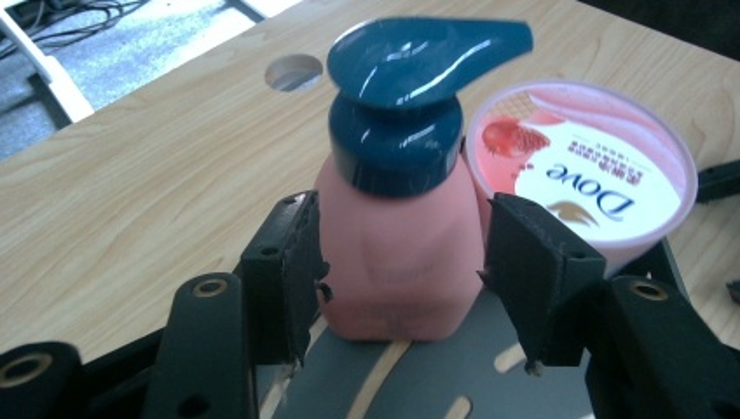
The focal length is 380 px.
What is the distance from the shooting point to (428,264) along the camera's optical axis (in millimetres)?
132

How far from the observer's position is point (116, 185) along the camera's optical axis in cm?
26.4

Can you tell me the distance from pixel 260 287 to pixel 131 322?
18.1cm

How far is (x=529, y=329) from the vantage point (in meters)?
0.085

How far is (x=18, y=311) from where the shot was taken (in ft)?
0.710

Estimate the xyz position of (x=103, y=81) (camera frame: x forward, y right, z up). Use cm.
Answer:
(133.6, -94.8, 45.8)

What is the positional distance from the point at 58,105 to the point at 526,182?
1612mm

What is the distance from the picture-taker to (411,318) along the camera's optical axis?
0.157 meters

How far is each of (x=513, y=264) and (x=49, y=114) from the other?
1.629 m

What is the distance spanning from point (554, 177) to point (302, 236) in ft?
0.399

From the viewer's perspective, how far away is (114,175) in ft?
0.884

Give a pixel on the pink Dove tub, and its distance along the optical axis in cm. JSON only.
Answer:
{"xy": [596, 166], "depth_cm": 16.3}

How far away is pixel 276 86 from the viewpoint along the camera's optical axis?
1.043ft

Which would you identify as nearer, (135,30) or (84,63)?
(84,63)

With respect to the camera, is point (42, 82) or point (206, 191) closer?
point (206, 191)

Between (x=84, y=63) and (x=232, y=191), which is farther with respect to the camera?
(x=84, y=63)

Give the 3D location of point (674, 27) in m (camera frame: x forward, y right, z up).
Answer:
(0.958, 0.776, 0.466)

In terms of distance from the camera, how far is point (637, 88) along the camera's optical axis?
0.958 feet

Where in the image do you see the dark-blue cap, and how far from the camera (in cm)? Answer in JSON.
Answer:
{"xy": [395, 147], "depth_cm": 10.4}
